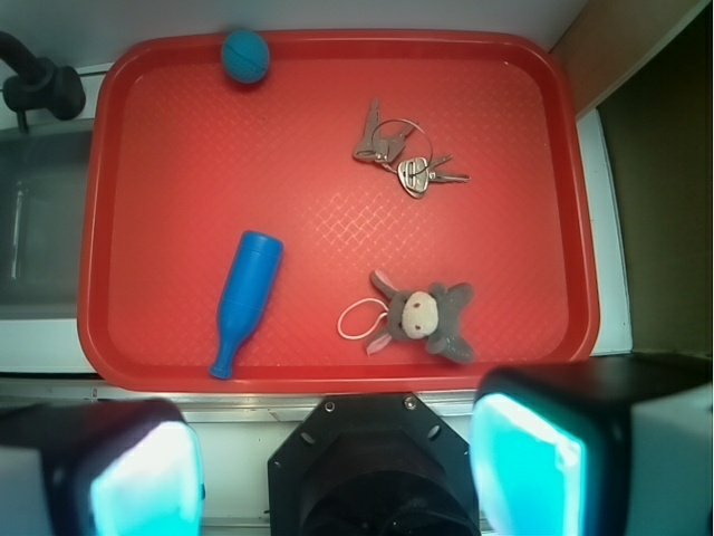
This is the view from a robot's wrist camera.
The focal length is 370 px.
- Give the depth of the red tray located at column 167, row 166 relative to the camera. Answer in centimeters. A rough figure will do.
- ~31 cm
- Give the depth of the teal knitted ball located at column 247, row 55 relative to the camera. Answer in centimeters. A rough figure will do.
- ~30 cm
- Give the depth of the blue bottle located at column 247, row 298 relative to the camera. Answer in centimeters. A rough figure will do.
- ~27 cm
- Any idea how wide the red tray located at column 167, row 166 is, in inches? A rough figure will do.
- ~16 in
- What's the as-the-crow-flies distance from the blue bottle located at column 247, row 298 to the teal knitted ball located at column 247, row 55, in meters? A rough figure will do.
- ~0.20 m
